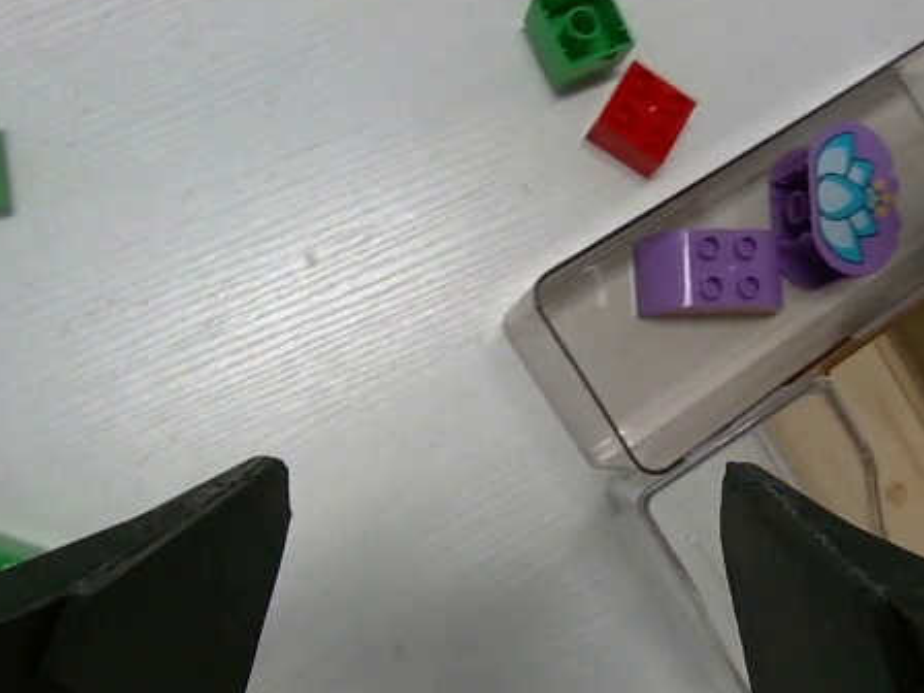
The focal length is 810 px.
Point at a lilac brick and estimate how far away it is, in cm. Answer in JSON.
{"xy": [710, 271], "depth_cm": 32.1}
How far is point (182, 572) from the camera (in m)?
0.11
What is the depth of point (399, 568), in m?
0.31
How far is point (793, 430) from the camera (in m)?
0.35
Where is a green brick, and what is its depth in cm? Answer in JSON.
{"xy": [578, 27], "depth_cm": 32.4}
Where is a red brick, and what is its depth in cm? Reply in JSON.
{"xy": [640, 116], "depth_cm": 32.2}
